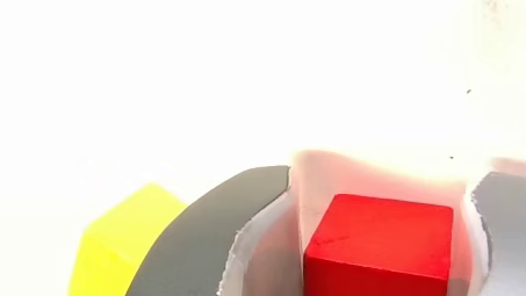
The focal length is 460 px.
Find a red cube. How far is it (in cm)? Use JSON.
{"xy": [376, 255], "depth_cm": 12.0}
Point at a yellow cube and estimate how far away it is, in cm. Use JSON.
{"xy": [116, 244], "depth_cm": 15.5}
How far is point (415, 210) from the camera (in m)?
0.143
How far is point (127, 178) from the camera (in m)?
0.191
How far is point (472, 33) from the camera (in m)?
0.123
